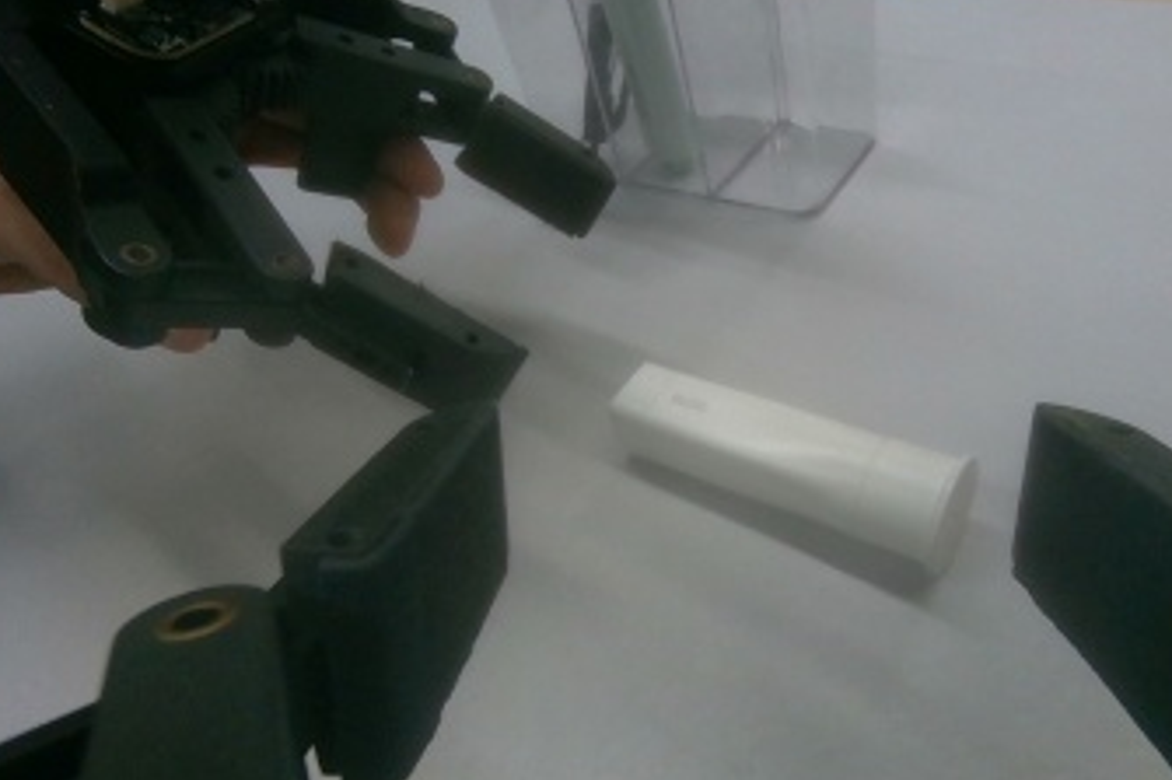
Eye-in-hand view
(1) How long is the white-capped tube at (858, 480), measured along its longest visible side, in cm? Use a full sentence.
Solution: The actual length of the white-capped tube at (858, 480) is close to 8.9 centimeters.
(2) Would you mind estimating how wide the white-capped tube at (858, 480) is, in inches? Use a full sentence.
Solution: The true width of the white-capped tube at (858, 480) is 0.9 inches.
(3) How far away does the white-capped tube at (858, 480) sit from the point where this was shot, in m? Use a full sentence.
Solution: The distance between the lens and the white-capped tube at (858, 480) is 0.163 meters.
